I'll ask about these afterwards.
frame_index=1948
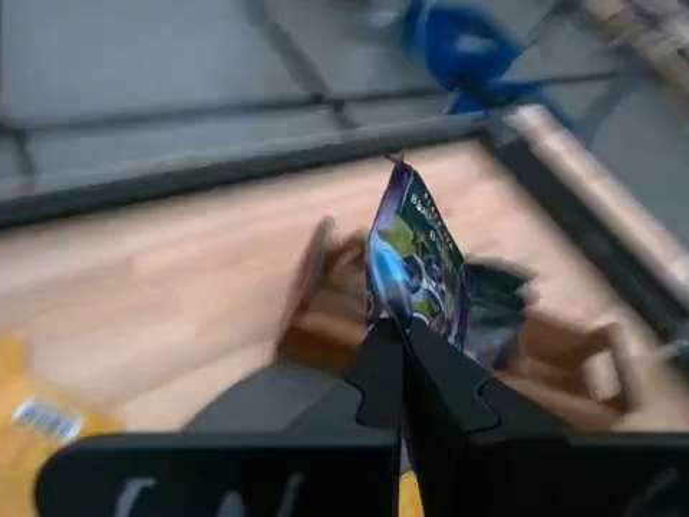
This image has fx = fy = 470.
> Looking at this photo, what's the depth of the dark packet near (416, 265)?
12.2 cm.
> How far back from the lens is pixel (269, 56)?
206.5 cm.
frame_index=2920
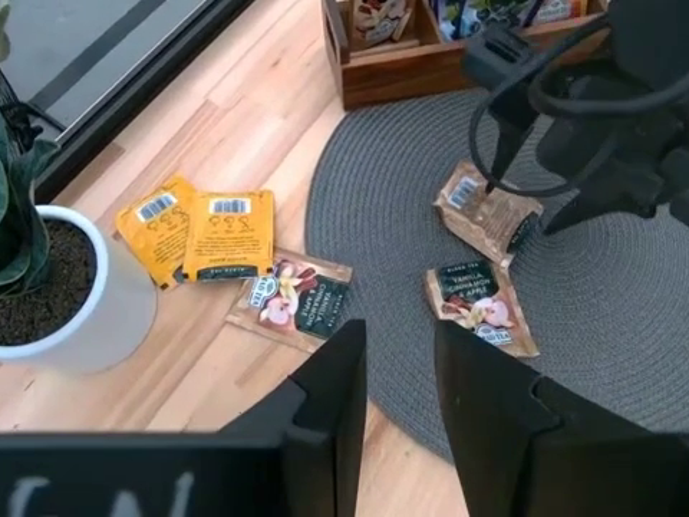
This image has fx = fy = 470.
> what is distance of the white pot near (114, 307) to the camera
28.5 cm.
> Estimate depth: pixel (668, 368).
31.1 cm.
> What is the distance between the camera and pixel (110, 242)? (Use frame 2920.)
29.2 cm.
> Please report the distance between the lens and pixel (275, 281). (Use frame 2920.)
33.8 cm.
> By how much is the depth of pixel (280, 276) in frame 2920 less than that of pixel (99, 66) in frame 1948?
132.0 cm.
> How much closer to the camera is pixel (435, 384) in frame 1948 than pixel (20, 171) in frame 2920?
11.8 cm.
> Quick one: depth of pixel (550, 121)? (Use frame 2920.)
38.6 cm.
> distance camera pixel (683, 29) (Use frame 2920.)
16.2 cm.
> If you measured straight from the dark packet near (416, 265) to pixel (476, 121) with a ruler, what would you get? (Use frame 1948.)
48.2 cm.
